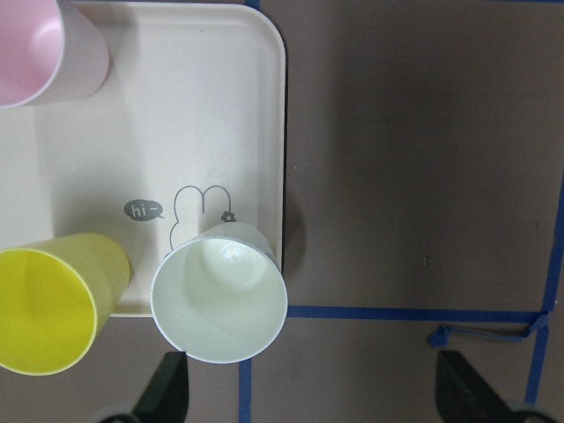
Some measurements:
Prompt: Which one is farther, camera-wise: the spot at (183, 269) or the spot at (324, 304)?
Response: The spot at (324, 304), by depth.

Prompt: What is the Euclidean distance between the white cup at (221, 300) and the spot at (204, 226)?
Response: Around 5.6 centimeters.

